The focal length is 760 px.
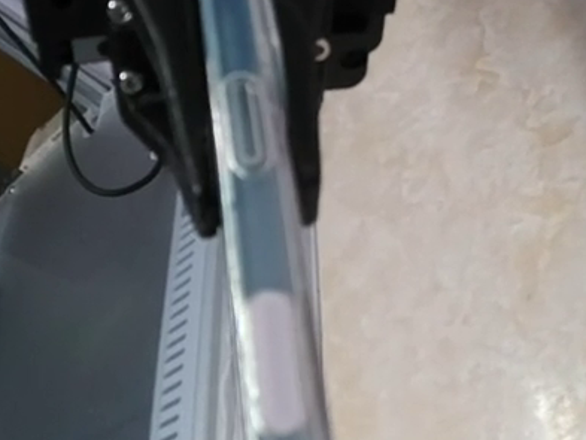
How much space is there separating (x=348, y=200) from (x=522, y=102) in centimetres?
10.8

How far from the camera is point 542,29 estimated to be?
0.36 metres

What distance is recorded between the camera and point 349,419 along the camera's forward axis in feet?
1.06

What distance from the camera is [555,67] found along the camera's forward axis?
0.34 metres

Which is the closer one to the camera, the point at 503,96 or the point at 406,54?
the point at 503,96

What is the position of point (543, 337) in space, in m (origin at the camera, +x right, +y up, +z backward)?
(0.094, -0.044, -0.275)

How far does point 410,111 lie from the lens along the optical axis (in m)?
0.41

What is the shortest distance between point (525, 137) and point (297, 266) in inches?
10.26

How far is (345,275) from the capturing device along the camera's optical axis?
37.6cm

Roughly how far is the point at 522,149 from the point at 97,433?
12.26 inches

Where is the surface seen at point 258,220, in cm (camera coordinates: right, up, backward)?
(-0.5, 0.0, -10.3)

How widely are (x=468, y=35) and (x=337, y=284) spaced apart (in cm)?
15.4

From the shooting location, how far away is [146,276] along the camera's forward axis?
522 mm

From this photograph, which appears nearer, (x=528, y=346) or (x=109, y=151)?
(x=528, y=346)

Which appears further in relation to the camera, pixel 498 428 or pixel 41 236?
pixel 41 236

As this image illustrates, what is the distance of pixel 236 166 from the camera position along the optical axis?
0.11 meters

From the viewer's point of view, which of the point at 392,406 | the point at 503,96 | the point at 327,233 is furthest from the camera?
the point at 327,233

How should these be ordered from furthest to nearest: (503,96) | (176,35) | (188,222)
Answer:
1. (188,222)
2. (503,96)
3. (176,35)

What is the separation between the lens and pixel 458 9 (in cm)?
42.3

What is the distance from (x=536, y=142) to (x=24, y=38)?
591mm

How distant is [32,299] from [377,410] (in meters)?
0.44

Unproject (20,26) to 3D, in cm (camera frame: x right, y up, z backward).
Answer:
(-28.1, 20.0, -74.7)

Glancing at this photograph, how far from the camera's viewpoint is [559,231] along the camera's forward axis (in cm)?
29.4
